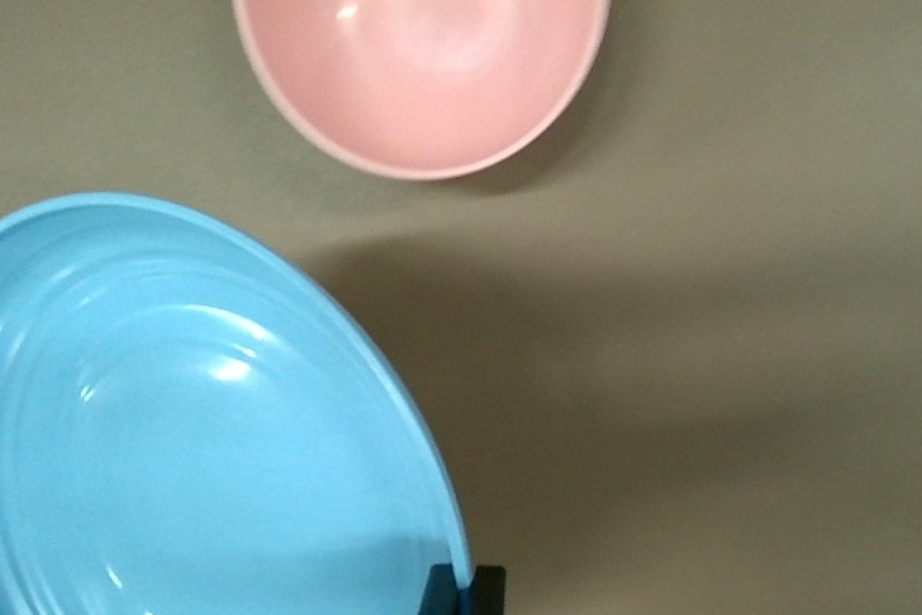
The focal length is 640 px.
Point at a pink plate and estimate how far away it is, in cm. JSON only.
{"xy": [422, 76], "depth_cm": 27.1}
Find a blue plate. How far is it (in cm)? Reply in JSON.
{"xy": [217, 490], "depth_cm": 16.3}
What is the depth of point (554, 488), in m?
0.327
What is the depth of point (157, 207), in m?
0.132
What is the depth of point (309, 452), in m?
0.154
